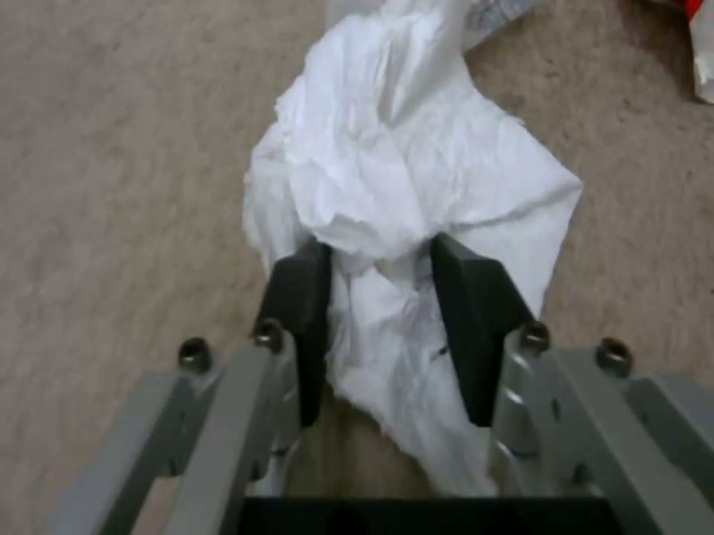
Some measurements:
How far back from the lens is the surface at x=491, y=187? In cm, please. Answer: About 12.6cm
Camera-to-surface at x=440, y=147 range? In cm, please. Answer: About 12.6cm
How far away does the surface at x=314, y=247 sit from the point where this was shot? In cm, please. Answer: About 11.0cm
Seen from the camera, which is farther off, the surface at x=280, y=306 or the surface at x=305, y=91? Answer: The surface at x=305, y=91
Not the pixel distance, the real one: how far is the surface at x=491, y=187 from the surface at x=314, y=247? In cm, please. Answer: About 6.4cm
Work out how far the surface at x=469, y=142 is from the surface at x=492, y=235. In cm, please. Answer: About 2.6cm
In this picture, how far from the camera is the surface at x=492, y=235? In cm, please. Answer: About 12.5cm
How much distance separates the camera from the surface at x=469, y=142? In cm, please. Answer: About 12.8cm
